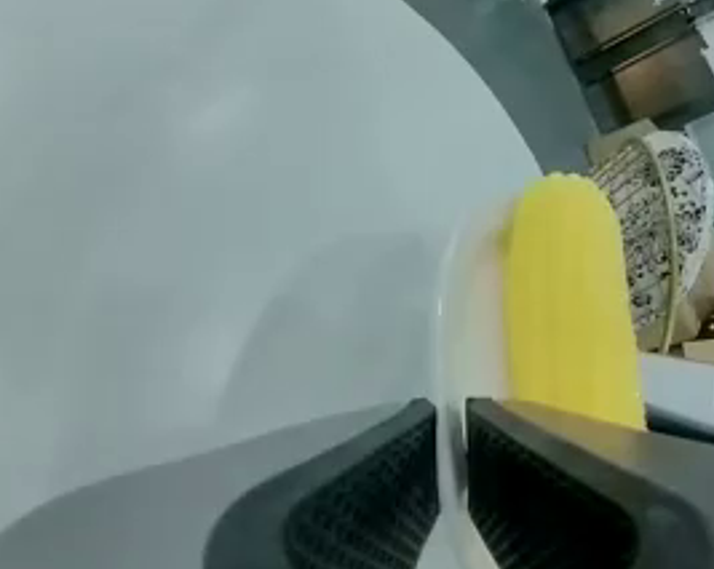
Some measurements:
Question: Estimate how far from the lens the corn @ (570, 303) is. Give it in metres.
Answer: 0.129 m.

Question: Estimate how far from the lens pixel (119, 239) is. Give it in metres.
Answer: 0.142 m.

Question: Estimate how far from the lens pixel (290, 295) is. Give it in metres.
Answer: 0.181 m.

